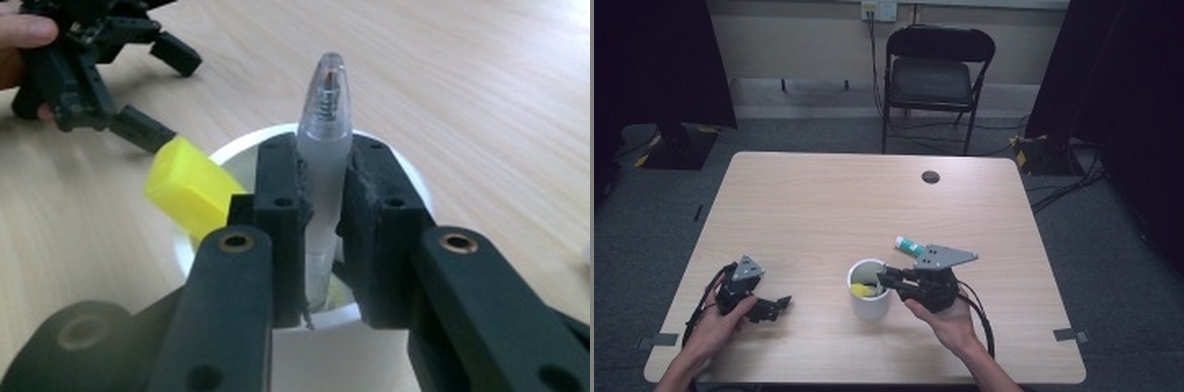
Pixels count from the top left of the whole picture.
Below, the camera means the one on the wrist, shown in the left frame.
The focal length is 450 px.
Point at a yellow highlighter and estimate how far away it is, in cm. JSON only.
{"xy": [186, 186], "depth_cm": 13.5}
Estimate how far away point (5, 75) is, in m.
0.330
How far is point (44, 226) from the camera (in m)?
0.282
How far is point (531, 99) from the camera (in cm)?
32.3
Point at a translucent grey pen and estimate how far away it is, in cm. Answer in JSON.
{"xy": [322, 116], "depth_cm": 9.4}
